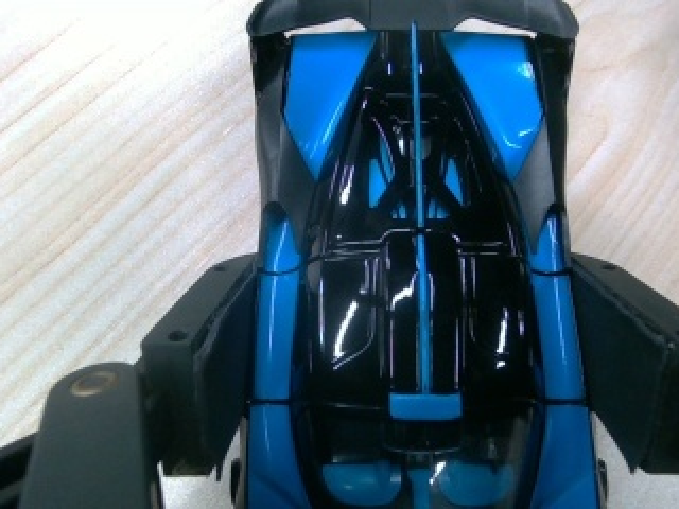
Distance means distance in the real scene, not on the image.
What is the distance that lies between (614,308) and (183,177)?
0.105m

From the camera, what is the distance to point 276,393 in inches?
3.05

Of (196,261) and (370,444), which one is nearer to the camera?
(370,444)

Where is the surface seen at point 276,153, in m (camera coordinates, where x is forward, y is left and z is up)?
(0.086, 0.011, 0.019)

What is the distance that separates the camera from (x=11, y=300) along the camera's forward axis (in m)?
0.118

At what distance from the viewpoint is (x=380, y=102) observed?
0.277ft

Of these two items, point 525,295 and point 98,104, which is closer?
point 525,295

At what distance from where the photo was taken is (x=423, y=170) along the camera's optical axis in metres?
0.082

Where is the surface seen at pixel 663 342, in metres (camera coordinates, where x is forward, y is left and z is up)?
(0.059, -0.043, -0.012)

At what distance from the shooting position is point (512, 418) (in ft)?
0.247

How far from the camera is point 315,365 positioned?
7.9 centimetres

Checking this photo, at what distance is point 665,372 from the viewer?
0.191ft

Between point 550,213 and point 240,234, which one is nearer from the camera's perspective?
point 550,213

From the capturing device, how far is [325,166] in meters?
0.083

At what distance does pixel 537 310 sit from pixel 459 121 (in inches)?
1.43

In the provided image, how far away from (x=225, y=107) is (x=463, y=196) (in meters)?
0.079

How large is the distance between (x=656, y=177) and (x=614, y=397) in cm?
7.8
